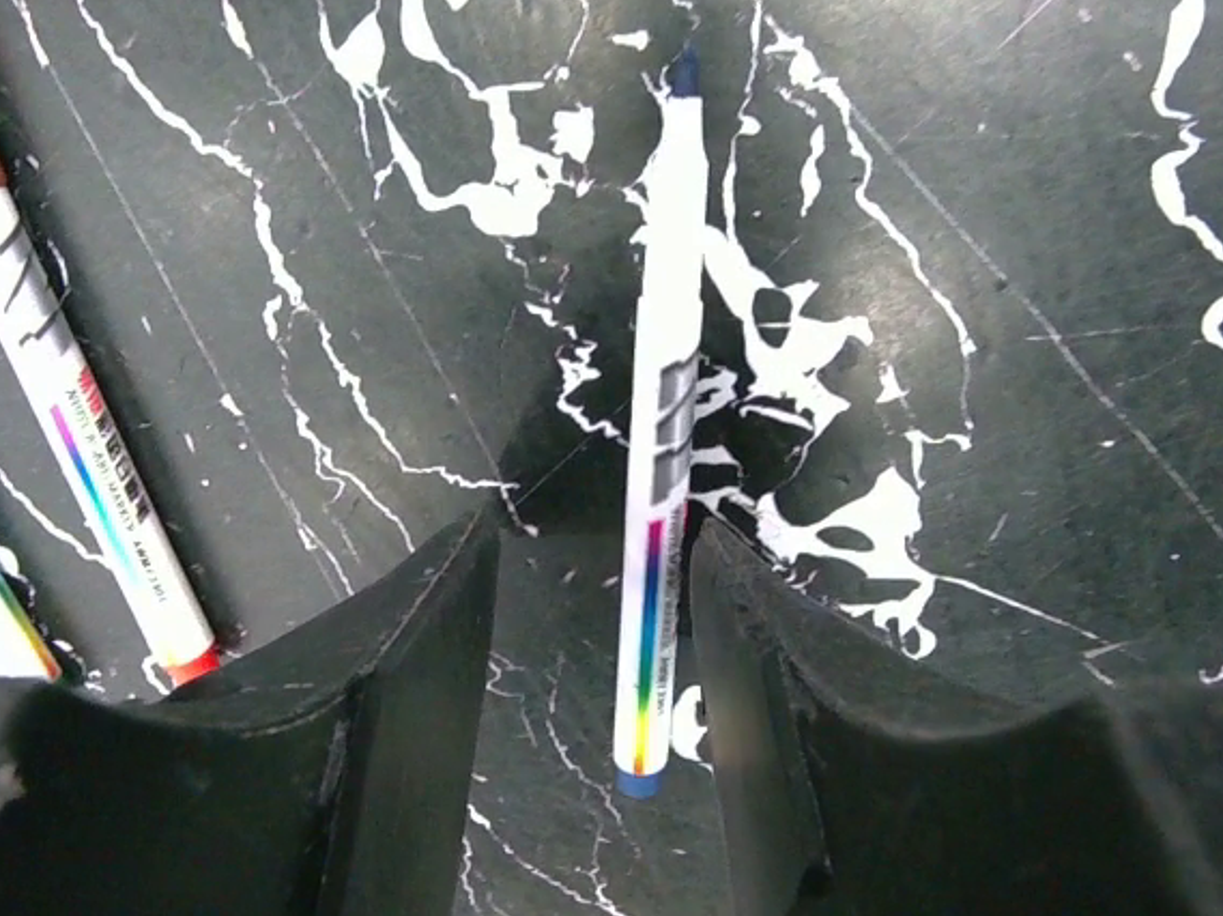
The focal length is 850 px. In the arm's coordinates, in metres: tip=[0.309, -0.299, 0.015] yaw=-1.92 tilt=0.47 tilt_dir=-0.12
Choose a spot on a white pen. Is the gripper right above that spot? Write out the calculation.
White pen: pixel (660, 461)
Spot straight below the gripper: (592, 520)
Offset right in the image ≈ 0.013 m
Offset up in the image ≈ 0.017 m
Image right, in the arm's axes = (cos(yaw), sin(yaw)) = (cos(-1.92), sin(-1.92)) = (-0.342, -0.940)
Image up, in the arm's axes = (-sin(yaw), cos(yaw)) = (0.940, -0.342)
Move = offset right × image right + offset up × image up = 0.013 × (-0.342, -0.940) + 0.017 × (0.940, -0.342) = (0.012, -0.018) m
Goal = tip + move = (0.309, -0.299) + (0.012, -0.018) = (0.321, -0.317) m
Length of the move = √(0.012² + (-0.018)²) = 0.022 m
Lined up (within 0.02 m)? 0.022 ≥ 0.02, so no
